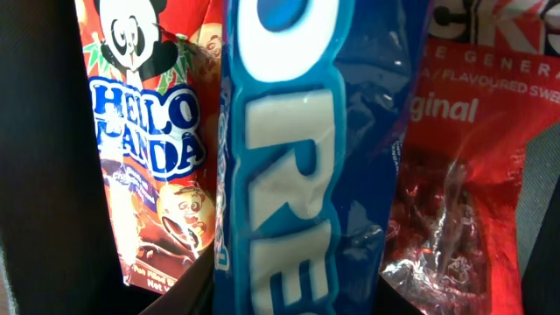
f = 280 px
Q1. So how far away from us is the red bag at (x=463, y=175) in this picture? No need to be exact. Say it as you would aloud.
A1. Ninety-one millimetres.

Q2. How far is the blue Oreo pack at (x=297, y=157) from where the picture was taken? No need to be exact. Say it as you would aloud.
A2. Fifty-six millimetres.

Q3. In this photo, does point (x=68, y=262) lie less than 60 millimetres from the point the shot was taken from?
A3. Nope.

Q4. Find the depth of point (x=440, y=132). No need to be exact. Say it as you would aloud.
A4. Eighty-eight millimetres.

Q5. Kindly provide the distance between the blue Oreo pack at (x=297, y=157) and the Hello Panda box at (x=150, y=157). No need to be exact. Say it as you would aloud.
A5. Fifty-one millimetres.

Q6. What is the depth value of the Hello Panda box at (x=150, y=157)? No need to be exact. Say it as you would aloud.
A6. Eighty-five millimetres.

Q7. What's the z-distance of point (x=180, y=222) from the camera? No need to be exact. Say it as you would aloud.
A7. Ninety millimetres.

